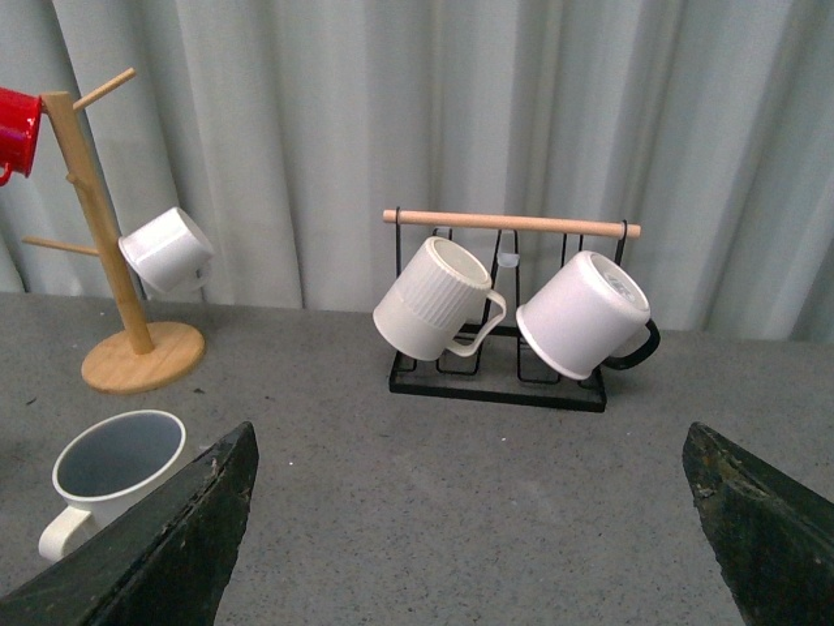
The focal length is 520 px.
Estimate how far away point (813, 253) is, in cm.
58.5
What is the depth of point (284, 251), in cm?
66.4
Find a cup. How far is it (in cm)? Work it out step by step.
Pixel: (592, 307)
Opposite edges: (548, 364), (635, 283)
Size in the image = √((635 − 548)² + (364 − 283)²) = 119 px
True size ≈ 10.8 cm
Distance = focal length × true size / size in the image = 520 × 10.8 / 119 = 47.2 cm
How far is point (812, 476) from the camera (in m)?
0.452
